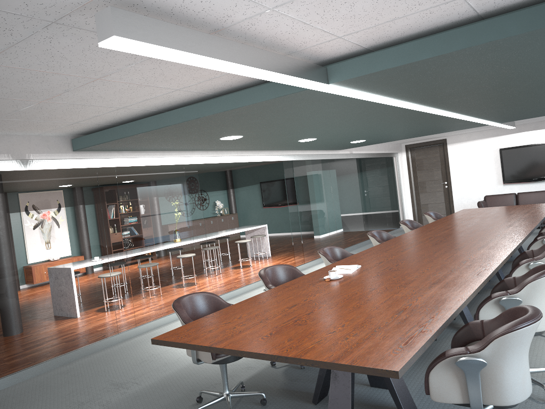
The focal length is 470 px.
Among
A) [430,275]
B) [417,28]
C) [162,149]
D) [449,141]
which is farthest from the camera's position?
[449,141]

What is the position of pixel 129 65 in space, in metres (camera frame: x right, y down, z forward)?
(-0.79, -0.77, 2.60)

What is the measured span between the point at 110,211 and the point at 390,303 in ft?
11.4

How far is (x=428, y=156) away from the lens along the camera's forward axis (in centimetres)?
1180

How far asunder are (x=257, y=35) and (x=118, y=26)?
84 cm

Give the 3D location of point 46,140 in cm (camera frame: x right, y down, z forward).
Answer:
(-215, -61, 447)

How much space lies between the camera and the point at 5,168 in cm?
422

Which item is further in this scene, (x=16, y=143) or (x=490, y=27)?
(x=16, y=143)

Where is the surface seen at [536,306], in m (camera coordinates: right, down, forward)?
(1.54, 0.60, 2.76)

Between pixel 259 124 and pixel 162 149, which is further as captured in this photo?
pixel 162 149

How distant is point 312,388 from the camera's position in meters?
3.32

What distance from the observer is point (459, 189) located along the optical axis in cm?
1141

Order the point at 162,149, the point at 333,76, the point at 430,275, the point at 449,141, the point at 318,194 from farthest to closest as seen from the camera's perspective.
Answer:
1. the point at 449,141
2. the point at 318,194
3. the point at 162,149
4. the point at 430,275
5. the point at 333,76

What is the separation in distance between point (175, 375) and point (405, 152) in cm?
962

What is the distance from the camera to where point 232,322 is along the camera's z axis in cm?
265

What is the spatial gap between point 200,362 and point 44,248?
2.31 meters

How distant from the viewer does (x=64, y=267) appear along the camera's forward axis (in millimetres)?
4611

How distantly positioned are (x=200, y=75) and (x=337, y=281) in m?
1.70

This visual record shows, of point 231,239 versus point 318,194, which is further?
point 231,239

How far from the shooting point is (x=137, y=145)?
4764 mm

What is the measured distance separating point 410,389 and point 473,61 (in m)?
2.12

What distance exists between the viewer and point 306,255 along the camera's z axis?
26.8 ft

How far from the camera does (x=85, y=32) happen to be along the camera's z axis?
2.04 m
